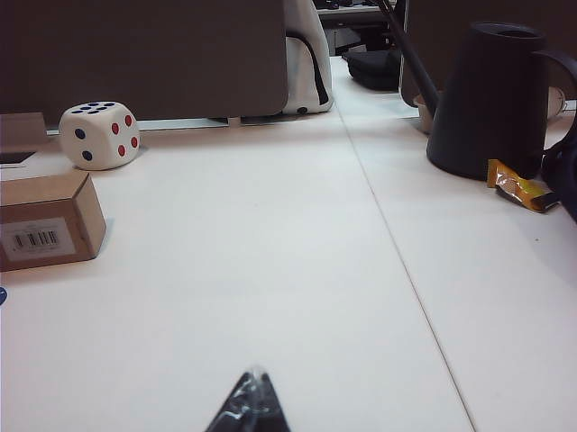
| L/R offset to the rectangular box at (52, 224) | 217 mm to the left |
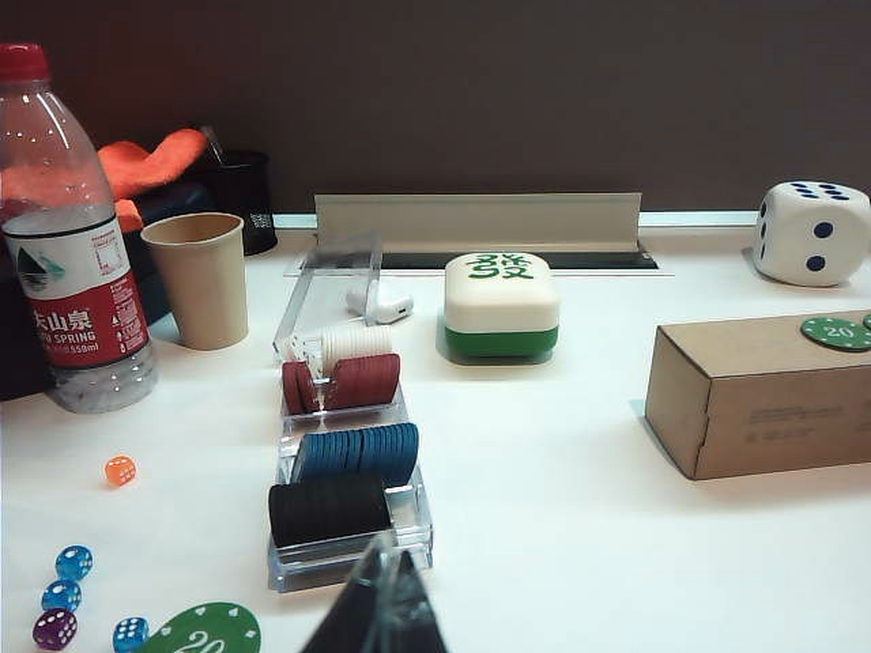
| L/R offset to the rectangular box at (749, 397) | 168 mm to the right |
